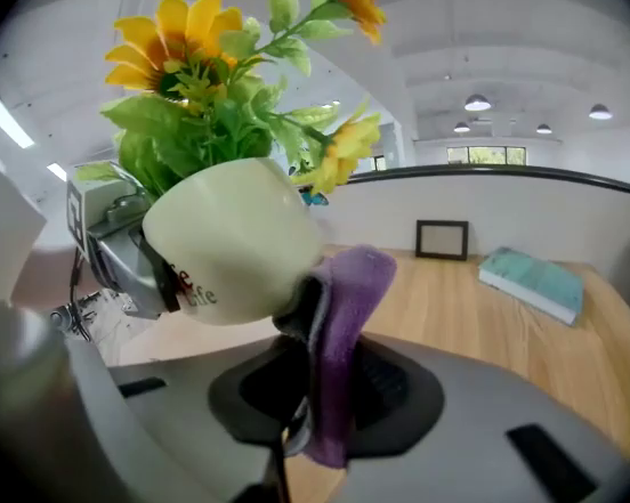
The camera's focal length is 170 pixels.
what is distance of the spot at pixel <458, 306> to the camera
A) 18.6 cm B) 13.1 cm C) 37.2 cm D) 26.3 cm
D
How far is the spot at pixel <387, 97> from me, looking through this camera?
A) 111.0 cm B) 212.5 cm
B
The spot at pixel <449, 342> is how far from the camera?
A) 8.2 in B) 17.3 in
A
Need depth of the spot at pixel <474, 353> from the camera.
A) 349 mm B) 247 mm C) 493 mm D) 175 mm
D
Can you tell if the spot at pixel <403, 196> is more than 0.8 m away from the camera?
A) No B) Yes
A
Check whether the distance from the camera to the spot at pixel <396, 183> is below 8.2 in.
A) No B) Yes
A
